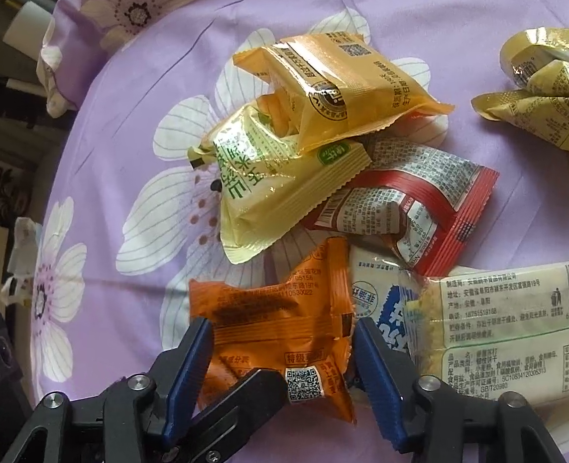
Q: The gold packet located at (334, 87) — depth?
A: 11.9 cm
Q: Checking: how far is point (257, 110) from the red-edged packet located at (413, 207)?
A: 9.1 cm
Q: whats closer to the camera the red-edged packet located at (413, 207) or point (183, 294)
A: The red-edged packet located at (413, 207)
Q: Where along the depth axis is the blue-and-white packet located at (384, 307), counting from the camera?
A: 12.0 cm
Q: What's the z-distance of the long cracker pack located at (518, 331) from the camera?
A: 8.2 cm
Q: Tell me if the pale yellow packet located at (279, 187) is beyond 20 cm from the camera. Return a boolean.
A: False
